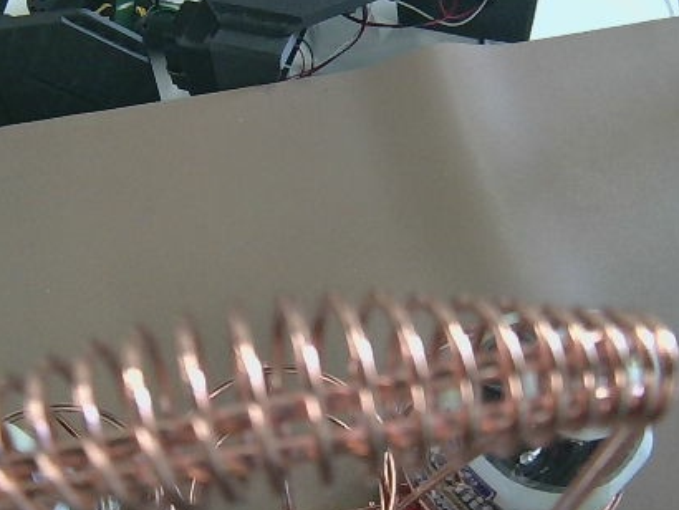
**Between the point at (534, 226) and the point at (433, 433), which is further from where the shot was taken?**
The point at (534, 226)

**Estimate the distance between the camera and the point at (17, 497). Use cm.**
9 centimetres

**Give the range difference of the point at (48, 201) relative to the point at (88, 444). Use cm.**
38 centimetres

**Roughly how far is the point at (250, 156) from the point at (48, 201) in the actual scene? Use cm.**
13 centimetres

